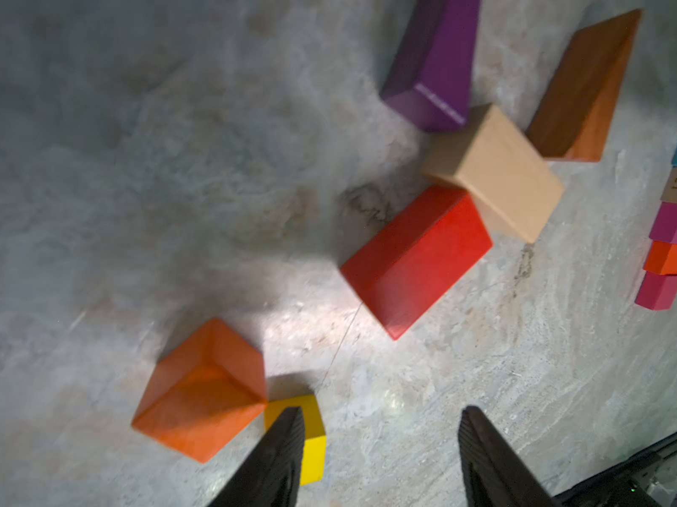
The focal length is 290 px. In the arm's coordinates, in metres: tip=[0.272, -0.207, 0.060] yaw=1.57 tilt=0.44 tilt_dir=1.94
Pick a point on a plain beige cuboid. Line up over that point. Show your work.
Plain beige cuboid: at (484, 159)
Where the gripper would land: (337, 336)
Error right in the picture ≈ 0.055 m
Error up in the picture ≈ 0.077 m
Picture right, in the arm's axes = (cos(yaw), sin(yaw)) = (cos(1.57), sin(1.57)) = (0.001, 1.000)
Picture up, in the arm's axes = (-sin(yaw), cos(yaw)) = (-1.000, 0.001)
Move = error right · picture right + error up · picture up = 0.055 · (0.001, 1.000) + 0.077 · (-1.000, 0.001) = (-0.077, 0.055) m
Target = tip + move = (0.272, -0.207) + (-0.077, 0.055) = (0.195, -0.152) m
Length of the move = √((-0.077)² + 0.055²) = 0.095 m
Lined up to begin with (within 0.02 m)? 0.095 ≥ 0.02, so no
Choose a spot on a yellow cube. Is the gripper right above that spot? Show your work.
Yellow cube: at (315, 465)
Where the gripper would land: (337, 336)
Error right in the picture ≈ -0.019 m
Error up in the picture ≈ -0.043 m
Picture right, in the arm's axes = (cos(yaw), sin(yaw)) = (cos(1.57), sin(1.57)) = (0.001, 1.000)
Picture up, in the arm's axes = (-sin(yaw), cos(yaw)) = (-1.000, 0.001)
Move = error right · picture right + error up · picture up = -0.019 · (0.001, 1.000) + (-0.043) · (-1.000, 0.001) = (0.043, -0.019) m
Target = tip + move = (0.272, -0.207) + (0.043, -0.019) = (0.315, -0.226) m
Length of the move = √(0.043² + (-0.019)²) = 0.047 m
Lined up (within 0.02 m)? 0.047 ≥ 0.02, so no
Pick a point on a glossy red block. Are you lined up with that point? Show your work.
Glossy red block: at (400, 273)
Where the gripper would land: (337, 336)
Error right in the picture ≈ 0.019 m
Error up in the picture ≈ 0.038 m
Picture right, in the arm's axes = (cos(yaw), sin(yaw)) = (cos(1.57), sin(1.57)) = (0.001, 1.000)
Picture up, in the arm's axes = (-sin(yaw), cos(yaw)) = (-1.000, 0.001)
Move = error right · picture right + error up · picture up = 0.019 · (0.001, 1.000) + 0.038 · (-1.000, 0.001) = (-0.038, 0.019) m
Target = tip + move = (0.272, -0.207) + (-0.038, 0.019) = (0.234, -0.188) m
Length of the move = √((-0.038)² + 0.019²) = 0.042 m
Lined up (within 0.02 m)? 0.042 ≥ 0.02, so no
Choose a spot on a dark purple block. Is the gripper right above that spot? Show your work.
Dark purple block: at (428, 83)
Where the gripper would land: (337, 336)
Error right in the picture ≈ 0.027 m
Error up in the picture ≈ 0.100 m
Picture right, in the arm's axes = (cos(yaw), sin(yaw)) = (cos(1.57), sin(1.57)) = (0.001, 1.000)
Picture up, in the arm's axes = (-sin(yaw), cos(yaw)) = (-1.000, 0.001)
Move = error right · picture right + error up · picture up = 0.027 · (0.001, 1.000) + 0.100 · (-1.000, 0.001) = (-0.100, 0.027) m
Target = tip + move = (0.272, -0.207) + (-0.100, 0.027) = (0.172, -0.180) m
Length of the move = √((-0.100)² + 0.027²) = 0.104 m
Lined up (within 0.02 m)? 0.104 ≥ 0.02, so no
